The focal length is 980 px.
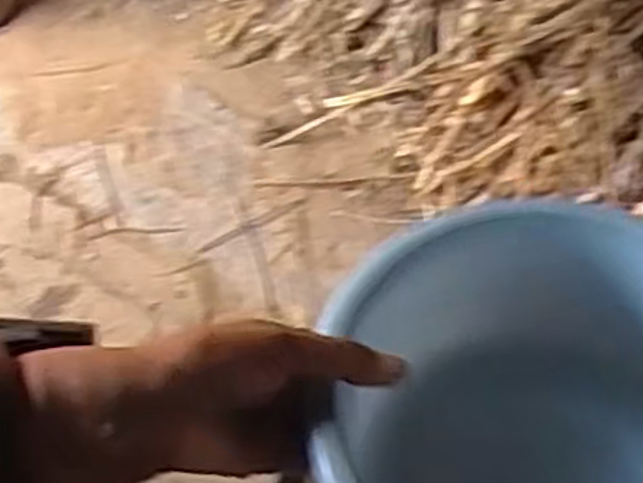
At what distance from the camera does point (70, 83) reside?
1653 mm

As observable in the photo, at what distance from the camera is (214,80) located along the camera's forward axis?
5.479 feet

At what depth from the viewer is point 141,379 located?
1.383 ft

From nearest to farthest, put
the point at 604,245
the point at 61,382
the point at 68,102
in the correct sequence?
the point at 61,382
the point at 604,245
the point at 68,102

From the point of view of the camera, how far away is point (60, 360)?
1.401ft

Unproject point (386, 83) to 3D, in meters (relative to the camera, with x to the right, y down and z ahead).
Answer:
(0.104, -0.251, 1.585)

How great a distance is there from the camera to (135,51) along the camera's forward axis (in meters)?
1.72

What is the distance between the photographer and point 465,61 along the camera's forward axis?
1525 mm

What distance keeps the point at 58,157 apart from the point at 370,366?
4.084 ft

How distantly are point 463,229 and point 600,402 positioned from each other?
123 mm

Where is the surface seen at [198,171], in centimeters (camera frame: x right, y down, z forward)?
(-19.7, -11.0, 157.1)

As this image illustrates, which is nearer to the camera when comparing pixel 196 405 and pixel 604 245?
pixel 196 405

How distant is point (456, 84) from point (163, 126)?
47.4 centimetres

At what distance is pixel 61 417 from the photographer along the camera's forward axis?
0.42 meters

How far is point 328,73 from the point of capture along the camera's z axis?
5.373 feet

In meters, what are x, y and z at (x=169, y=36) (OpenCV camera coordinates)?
(-0.268, -0.358, 1.745)

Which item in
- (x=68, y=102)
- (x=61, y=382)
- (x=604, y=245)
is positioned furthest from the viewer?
(x=68, y=102)

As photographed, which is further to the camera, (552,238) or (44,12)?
(44,12)

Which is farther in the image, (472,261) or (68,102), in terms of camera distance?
(68,102)

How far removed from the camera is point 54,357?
42.8cm

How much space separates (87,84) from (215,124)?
0.23 metres

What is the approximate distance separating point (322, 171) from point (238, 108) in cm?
20.2

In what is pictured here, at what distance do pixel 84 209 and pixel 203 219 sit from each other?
18.9cm
